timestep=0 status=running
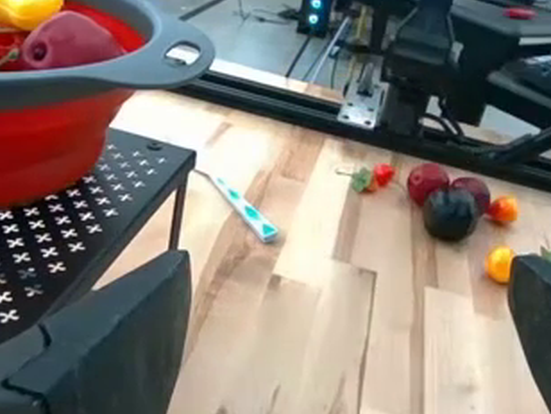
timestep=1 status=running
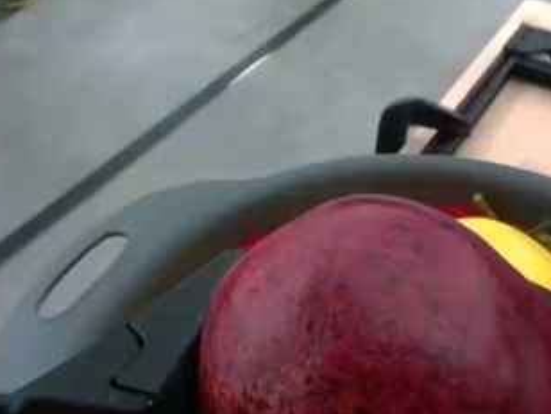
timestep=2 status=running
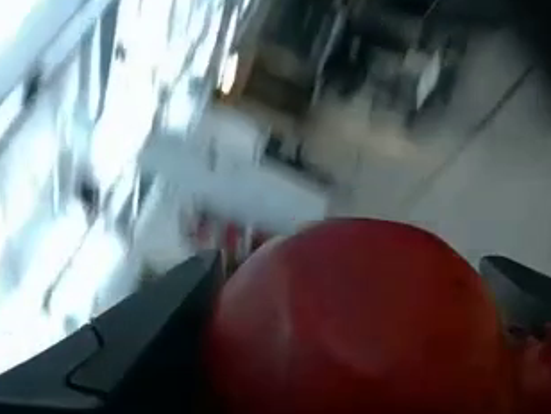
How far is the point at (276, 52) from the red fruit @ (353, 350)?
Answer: It comes to 485.8 centimeters.
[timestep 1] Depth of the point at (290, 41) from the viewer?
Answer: I'd say 224.9 centimeters.
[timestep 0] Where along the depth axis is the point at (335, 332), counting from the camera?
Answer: Around 37.2 centimeters.
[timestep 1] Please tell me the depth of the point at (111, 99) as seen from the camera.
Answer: Around 207.1 centimeters.
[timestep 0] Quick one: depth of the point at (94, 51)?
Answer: Maybe 23.6 centimeters.
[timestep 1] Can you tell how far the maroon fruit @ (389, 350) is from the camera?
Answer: 6.1 centimeters from the camera.
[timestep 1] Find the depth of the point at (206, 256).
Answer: Maybe 19.0 centimeters.
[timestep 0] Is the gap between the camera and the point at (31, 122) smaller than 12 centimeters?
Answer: No
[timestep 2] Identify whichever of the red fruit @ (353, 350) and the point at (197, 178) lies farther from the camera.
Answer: That would be the point at (197, 178).
